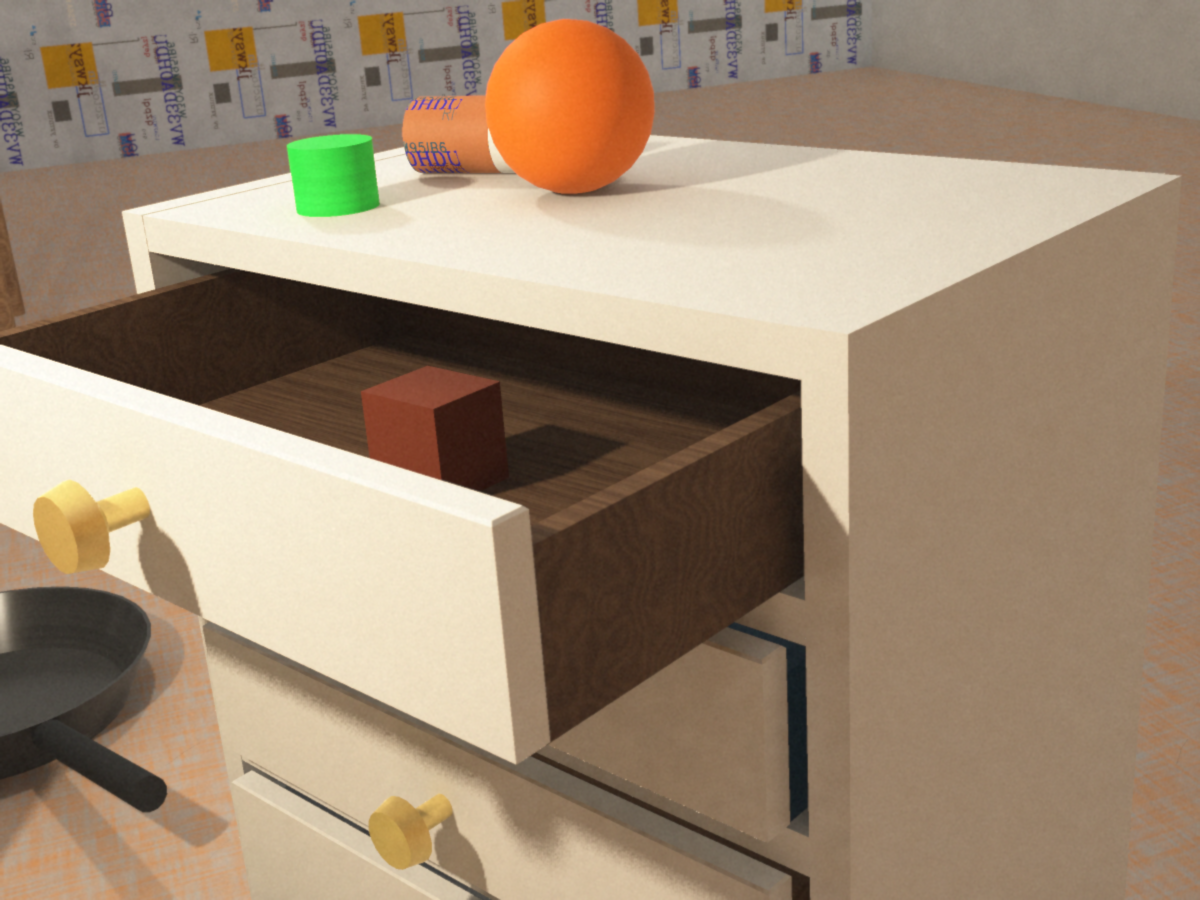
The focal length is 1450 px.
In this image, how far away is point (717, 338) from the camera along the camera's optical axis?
414 mm

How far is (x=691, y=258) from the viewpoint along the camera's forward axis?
471 millimetres

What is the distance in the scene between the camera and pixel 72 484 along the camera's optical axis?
16.45 inches

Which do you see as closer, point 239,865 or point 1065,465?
point 1065,465

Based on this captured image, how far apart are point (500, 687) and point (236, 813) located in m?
0.422

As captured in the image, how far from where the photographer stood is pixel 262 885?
696 millimetres

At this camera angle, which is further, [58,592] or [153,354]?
[58,592]

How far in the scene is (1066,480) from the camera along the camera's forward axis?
51.1 cm

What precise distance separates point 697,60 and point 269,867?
11.620ft

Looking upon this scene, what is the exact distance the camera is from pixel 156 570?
44.5 centimetres

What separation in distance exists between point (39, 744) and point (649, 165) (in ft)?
1.997

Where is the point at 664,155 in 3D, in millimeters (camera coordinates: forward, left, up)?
(649, -29, 131)

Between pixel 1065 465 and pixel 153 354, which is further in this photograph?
pixel 153 354

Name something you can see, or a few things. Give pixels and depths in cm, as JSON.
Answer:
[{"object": "ball", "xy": [570, 106], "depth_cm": 54.1}]

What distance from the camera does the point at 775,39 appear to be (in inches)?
158.71

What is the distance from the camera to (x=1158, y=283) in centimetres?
53.9

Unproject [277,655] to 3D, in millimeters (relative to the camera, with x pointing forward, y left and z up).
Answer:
(621, 138, -88)

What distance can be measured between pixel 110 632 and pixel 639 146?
2.465ft
